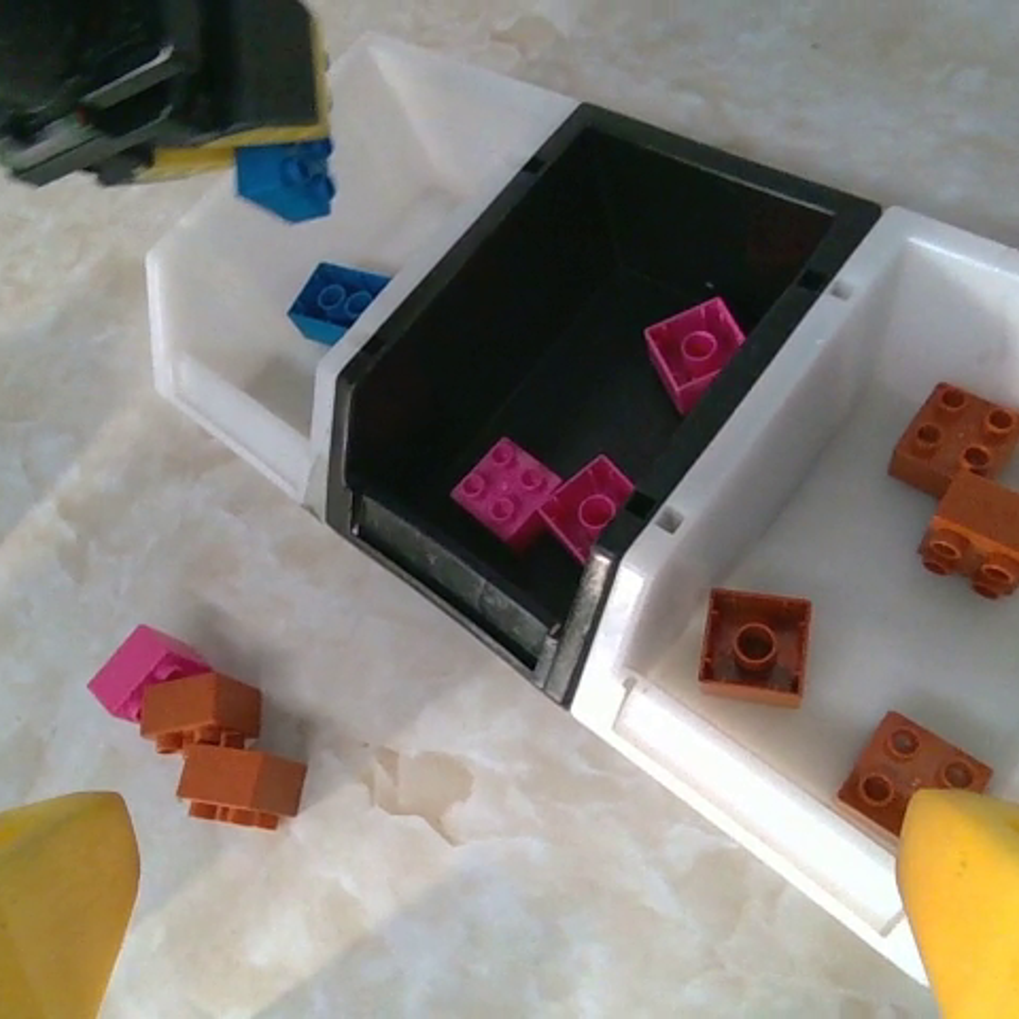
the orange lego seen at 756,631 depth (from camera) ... 27 cm.
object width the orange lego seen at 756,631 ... 3 cm.
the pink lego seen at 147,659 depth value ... 32 cm.
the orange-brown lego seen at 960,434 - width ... 3 cm.
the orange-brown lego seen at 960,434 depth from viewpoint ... 28 cm.
